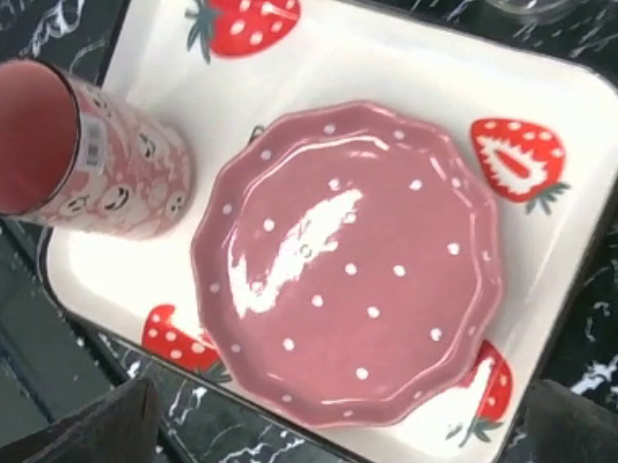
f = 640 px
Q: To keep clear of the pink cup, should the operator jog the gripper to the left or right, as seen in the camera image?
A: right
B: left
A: A
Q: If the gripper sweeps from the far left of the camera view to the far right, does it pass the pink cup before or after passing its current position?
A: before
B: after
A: A
